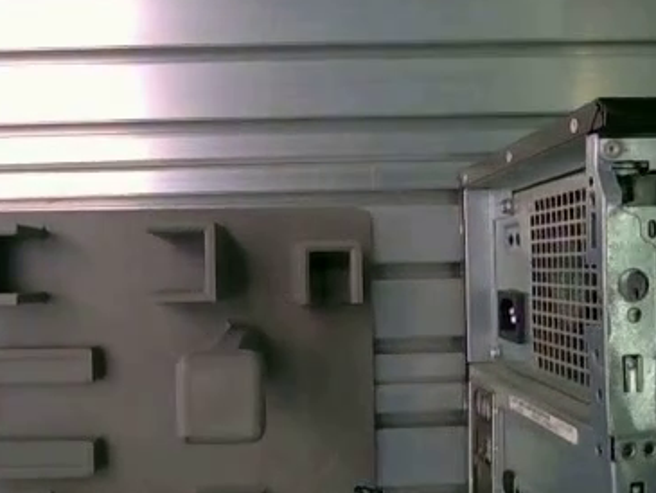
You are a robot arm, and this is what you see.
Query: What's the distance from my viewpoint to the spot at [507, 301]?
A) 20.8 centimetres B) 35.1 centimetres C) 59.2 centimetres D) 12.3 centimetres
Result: B
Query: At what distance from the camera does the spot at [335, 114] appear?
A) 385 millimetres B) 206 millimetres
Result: A
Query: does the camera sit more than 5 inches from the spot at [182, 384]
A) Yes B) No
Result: A
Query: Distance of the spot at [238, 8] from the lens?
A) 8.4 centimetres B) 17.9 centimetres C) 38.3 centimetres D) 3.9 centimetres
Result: C
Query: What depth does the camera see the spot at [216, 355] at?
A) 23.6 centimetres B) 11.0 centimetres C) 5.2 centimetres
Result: A
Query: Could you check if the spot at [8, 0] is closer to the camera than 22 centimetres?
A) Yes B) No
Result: B
